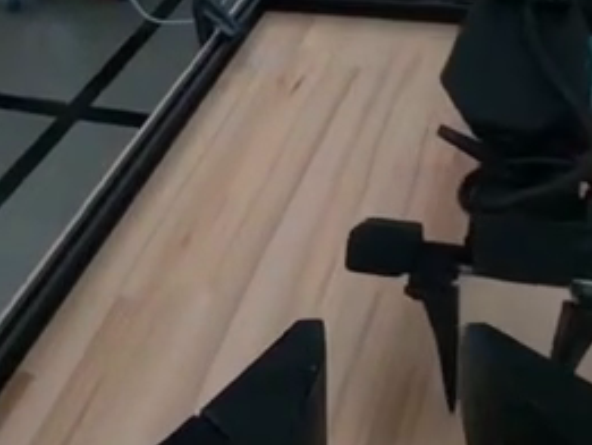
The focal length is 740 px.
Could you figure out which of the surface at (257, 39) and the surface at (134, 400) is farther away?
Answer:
The surface at (257, 39).
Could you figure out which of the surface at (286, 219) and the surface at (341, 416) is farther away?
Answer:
The surface at (286, 219).
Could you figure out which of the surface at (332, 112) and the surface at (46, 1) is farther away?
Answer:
The surface at (46, 1).
